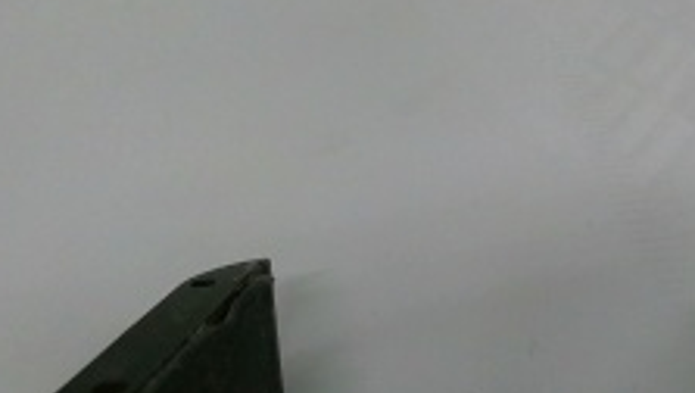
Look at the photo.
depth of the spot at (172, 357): 71 millimeters
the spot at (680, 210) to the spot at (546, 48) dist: 47 millimeters
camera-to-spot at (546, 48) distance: 143 millimeters
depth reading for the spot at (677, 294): 107 millimeters
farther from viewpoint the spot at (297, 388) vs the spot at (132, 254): the spot at (132, 254)
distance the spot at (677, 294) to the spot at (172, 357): 82 millimeters
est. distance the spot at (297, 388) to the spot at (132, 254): 42 millimeters
